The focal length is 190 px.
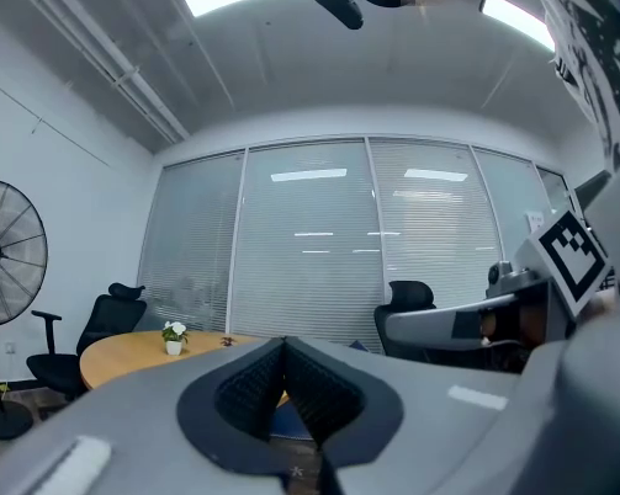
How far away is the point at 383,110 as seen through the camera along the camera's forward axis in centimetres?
165.2

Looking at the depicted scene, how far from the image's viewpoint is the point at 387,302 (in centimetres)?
123.4

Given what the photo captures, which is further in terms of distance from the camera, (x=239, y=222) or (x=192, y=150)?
(x=192, y=150)

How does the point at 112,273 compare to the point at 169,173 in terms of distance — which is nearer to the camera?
the point at 112,273

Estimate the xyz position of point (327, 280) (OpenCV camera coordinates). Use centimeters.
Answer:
(12.2, 22.9, 129.5)

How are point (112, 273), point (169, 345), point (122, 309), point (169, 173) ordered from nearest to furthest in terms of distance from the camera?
point (169, 345) < point (122, 309) < point (112, 273) < point (169, 173)

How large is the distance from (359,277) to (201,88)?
2.96 meters

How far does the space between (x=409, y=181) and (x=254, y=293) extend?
1.54 m

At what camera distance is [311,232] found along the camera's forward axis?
4.542ft

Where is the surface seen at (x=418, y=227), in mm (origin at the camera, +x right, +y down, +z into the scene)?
(837, -155, 1355)

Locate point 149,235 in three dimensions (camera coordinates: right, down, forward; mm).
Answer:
(-1606, -123, 1467)

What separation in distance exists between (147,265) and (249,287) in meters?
1.13

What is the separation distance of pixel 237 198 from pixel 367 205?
1.08 metres

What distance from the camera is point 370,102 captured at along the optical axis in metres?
1.69

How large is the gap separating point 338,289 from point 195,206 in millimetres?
1450

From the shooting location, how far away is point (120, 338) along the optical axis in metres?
0.61

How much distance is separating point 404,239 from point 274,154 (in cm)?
132.0

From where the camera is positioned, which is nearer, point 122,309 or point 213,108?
point 122,309

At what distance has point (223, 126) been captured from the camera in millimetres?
1718

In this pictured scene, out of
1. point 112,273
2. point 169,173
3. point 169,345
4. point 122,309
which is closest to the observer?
point 169,345

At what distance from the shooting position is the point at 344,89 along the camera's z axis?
1754mm

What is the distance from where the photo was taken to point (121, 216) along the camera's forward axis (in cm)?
126.8

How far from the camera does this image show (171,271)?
1370 mm
